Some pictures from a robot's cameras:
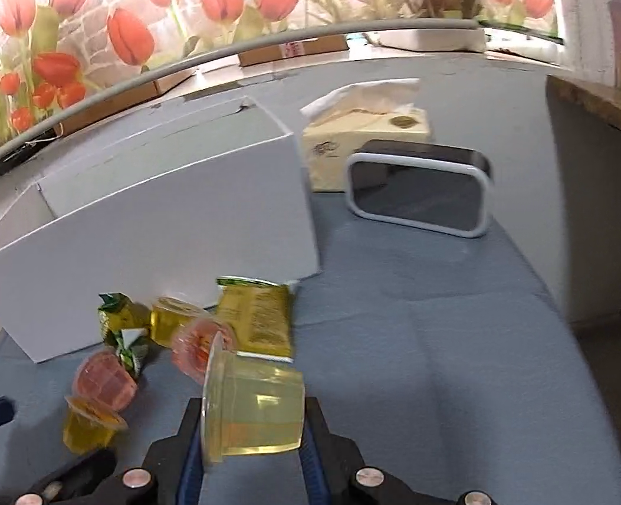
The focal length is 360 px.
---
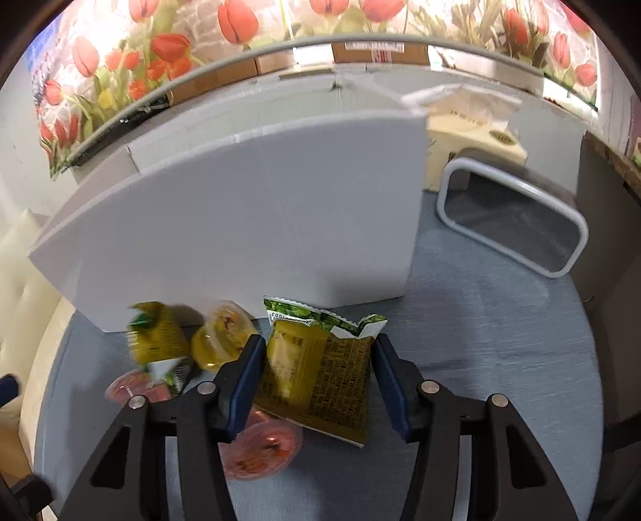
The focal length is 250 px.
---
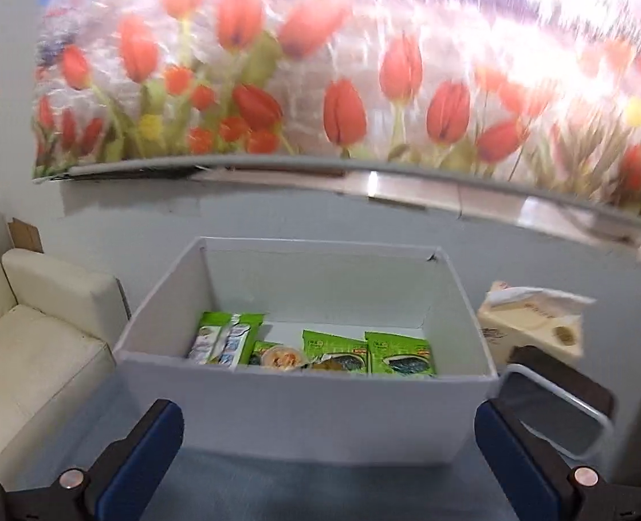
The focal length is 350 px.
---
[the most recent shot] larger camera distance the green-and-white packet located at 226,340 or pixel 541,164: pixel 541,164
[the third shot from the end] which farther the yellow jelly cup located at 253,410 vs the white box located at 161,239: the white box
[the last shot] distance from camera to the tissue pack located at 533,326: 33.3 cm
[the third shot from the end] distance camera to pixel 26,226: 31.6 cm
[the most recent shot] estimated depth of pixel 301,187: 55.8 cm
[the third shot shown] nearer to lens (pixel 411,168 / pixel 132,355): pixel 132,355
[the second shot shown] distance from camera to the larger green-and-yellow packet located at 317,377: 10.1 cm
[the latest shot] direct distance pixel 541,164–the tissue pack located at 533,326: 25.3 cm
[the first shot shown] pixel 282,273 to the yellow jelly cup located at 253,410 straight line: 19.5 cm
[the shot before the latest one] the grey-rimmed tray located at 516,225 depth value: 17.5 cm
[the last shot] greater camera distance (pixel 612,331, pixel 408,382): pixel 612,331
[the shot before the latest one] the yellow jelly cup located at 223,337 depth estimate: 12.7 cm
